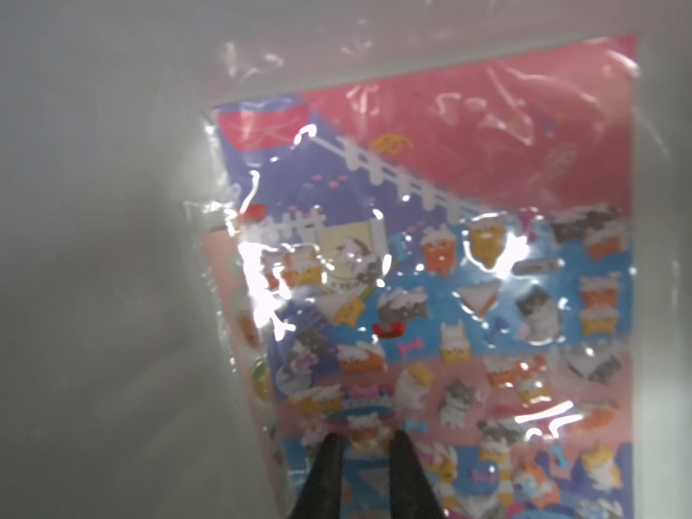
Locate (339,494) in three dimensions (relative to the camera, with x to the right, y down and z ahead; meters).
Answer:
(-0.001, 0.056, 0.087)

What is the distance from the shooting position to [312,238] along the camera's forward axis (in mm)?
91

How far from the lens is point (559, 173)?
80 millimetres

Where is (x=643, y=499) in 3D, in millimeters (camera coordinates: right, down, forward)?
(89, 67, 97)

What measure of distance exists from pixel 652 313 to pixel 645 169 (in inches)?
1.49

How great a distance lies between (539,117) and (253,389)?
10.4cm

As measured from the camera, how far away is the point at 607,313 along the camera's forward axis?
87 mm

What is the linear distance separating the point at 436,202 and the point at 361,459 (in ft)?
0.234

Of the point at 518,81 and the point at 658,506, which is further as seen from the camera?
the point at 658,506

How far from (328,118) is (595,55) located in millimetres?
63

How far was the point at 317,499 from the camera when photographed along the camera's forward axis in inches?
3.06

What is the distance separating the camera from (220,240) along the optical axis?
0.097 meters

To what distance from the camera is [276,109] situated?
86 millimetres

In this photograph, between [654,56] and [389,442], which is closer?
[654,56]

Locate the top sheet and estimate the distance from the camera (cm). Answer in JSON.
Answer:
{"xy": [455, 323], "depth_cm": 9.1}

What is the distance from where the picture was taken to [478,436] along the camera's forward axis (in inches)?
3.67

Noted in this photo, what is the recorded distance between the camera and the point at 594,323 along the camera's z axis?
0.288ft

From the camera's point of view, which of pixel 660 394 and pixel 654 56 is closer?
pixel 654 56
